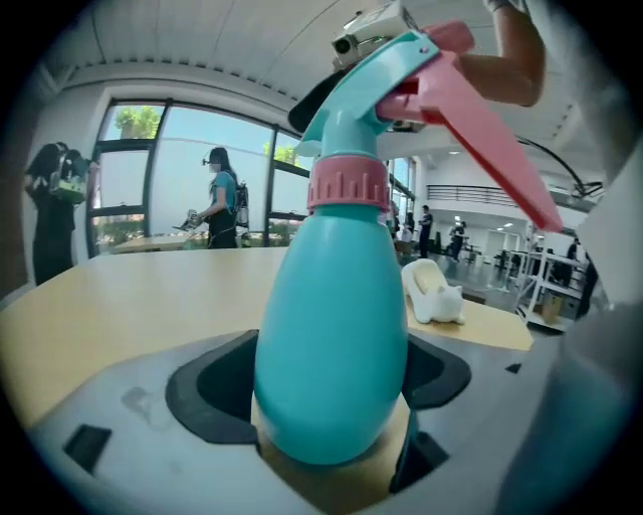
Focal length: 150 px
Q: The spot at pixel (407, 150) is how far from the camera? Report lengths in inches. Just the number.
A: 96.6
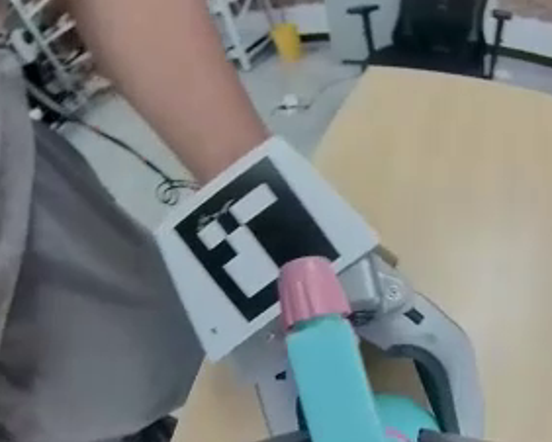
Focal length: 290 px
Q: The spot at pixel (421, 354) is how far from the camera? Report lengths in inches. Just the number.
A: 5.2
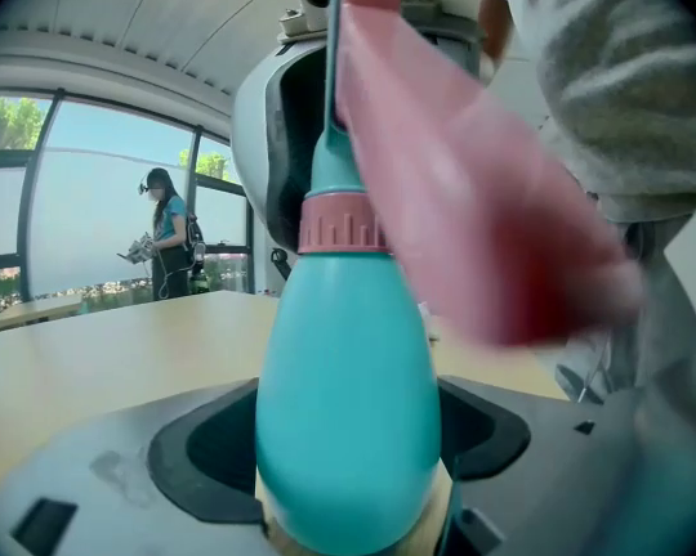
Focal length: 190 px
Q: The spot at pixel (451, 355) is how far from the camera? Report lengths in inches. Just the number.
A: 10.5
